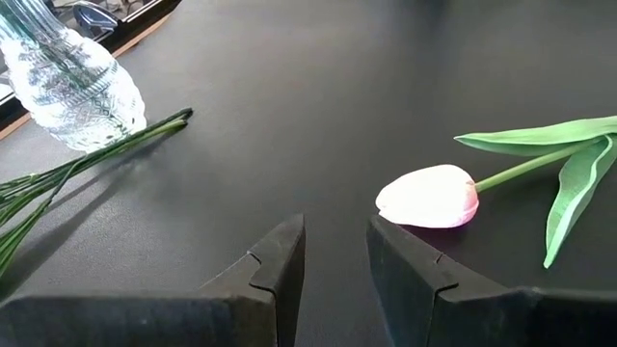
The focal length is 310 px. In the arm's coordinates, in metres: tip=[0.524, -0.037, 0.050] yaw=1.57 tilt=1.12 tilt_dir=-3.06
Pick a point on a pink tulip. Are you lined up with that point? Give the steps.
Pink tulip: pixel (429, 200)
Where the gripper would land if it went straight down: (354, 296)
Error right in the image ≈ 0.041 m
Error up in the image ≈ 0.031 m
Image right, in the arm's axes = (cos(yaw), sin(yaw)) = (cos(1.57), sin(1.57)) = (0.001, 1.000)
Image up, in the arm's axes = (-sin(yaw), cos(yaw)) = (-1.000, 0.001)
Move = error right × image right + error up × image up = 0.041 × (0.001, 1.000) + 0.031 × (-1.000, 0.001) = (-0.031, 0.041) m
New position = tip + move = (0.524, -0.037) + (-0.031, 0.041) = (0.493, 0.004) m
Distance to move = √((-0.031)² + 0.041²) = 0.051 m
Lined up (within 0.02 m)? 0.051 ≥ 0.02, so no
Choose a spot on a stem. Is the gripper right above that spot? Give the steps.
Stem: pixel (538, 162)
Where the gripper would land if it went straight down: (354, 296)
Error right in the image ≈ 0.105 m
Error up in the image ≈ 0.057 m
Image right, in the arm's axes = (cos(yaw), sin(yaw)) = (cos(1.57), sin(1.57)) = (0.001, 1.000)
Image up, in the arm's axes = (-sin(yaw), cos(yaw)) = (-1.000, 0.001)
Move = error right × image right + error up × image up = 0.105 × (0.001, 1.000) + 0.057 × (-1.000, 0.001) = (-0.057, 0.105) m
New position = tip + move = (0.524, -0.037) + (-0.057, 0.105) = (0.467, 0.068) m
Distance to move = √((-0.057)² + 0.105²) = 0.119 m
Lined up (within 0.02 m)? 0.119 ≥ 0.02, so no
